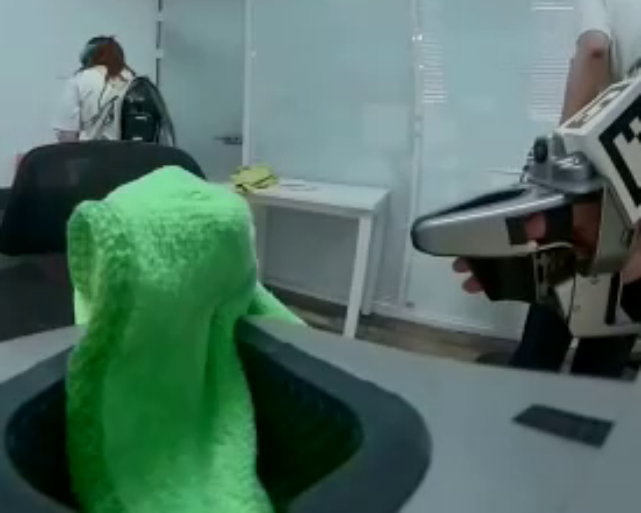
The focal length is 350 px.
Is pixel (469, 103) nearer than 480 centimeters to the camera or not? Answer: yes
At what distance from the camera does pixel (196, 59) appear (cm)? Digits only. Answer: 251.6
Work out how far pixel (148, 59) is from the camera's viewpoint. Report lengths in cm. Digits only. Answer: 251.6
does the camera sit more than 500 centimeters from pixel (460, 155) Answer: no
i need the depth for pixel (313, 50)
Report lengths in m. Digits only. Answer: 2.205
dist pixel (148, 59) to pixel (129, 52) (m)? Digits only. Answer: 0.230
